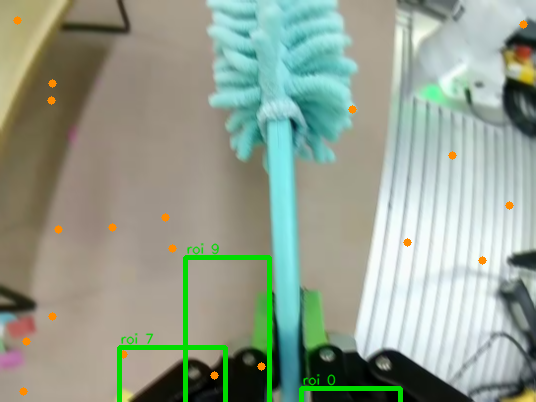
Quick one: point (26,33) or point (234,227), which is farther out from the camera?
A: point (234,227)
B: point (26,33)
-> A
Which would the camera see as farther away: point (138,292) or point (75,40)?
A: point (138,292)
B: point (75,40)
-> B
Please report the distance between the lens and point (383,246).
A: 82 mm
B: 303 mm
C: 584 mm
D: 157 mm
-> C
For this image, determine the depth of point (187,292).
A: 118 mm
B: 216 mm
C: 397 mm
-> C
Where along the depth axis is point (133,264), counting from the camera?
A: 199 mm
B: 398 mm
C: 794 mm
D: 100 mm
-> B
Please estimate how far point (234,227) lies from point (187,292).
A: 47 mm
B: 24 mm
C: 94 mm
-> C
